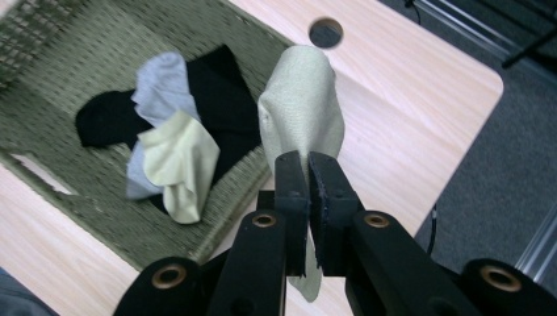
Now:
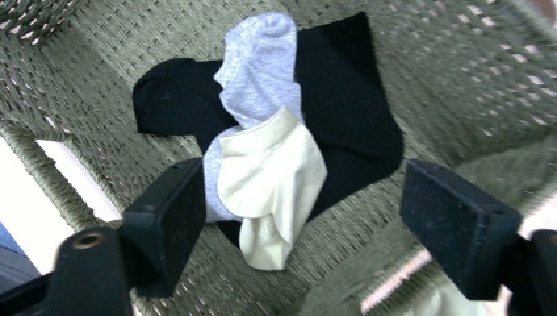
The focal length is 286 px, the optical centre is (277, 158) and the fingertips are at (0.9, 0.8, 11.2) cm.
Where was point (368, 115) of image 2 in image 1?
[240, 106]
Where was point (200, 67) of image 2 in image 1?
[123, 95]
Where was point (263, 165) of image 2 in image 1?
[172, 148]
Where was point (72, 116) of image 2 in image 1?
[30, 142]
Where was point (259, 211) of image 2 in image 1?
[174, 179]
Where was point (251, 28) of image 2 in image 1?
[153, 64]
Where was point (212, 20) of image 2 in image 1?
[127, 63]
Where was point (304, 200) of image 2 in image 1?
[204, 168]
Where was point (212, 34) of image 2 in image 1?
[129, 72]
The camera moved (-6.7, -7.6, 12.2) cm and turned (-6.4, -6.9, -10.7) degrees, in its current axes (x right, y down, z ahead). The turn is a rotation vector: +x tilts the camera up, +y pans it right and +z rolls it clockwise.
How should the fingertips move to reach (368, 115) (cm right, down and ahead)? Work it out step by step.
Match in image 1: (240, 106)
Lens distortion: small
Corrected for the turn = (240, 106) rotated by (6.4, 6.9, 10.7) degrees = (287, 70)
Parallax in x = 287 - 368 = -81 px
Pixels from centre = 287 - 277 = 10 px
Depth = (focal length * move right - pixels from centre * move ahead) / parallax = (286 * (-6.7) - 10 * 12.2) / (-81) = (-1916.2 - 122) / (-81) = -2038.2 / (-81) = 25.2 cm
Right of the camera = (x - centre x) * depth / focal length = (368 - 277) * 25.2 / 286 = 8.0 cm
Down from the camera = (y - centre y) * depth / focal length = (115 - 158) * 25.2 / 286 = -3.8 cm
Offset = (right, down, depth) - fingertips = (8.0, -3.8, 25.2) - (0.9, 0.8, 11.2) = (7.1, -4.6, 14.0) cm
Is that point where the fingertips would close? no
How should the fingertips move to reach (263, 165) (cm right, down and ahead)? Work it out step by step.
Match in image 1: (172, 148)
Lens distortion: small
Corrected for the turn = (172, 148) rotated by (6.4, 6.9, 10.7) degrees = (215, 101)
Parallax in y = 101 - 165 = -64 px
Pixels from centre = 101 - 158 = -57 px
Depth = (focal length * move down - pixels from centre * move ahead) / parallax = (286 * (-7.6) - (-57) * 12.2) / (-64) = (-2173.6 - (-695.4)) / (-64) = -1478.2 / (-64) = 23.1 cm
Right of the camera = (x - centre x) * depth / focal length = (263 - 277) * 23.1 / 286 = -1.1 cm
Down from the camera = (y - centre y) * depth / focal length = (165 - 158) * 23.1 / 286 = 0.6 cm
Offset = (right, down, depth) - fingertips = (-1.1, 0.6, 23.1) - (0.9, 0.8, 11.2) = (-2.0, -0.2, 11.9) cm
Is that point where the fingertips would close? no
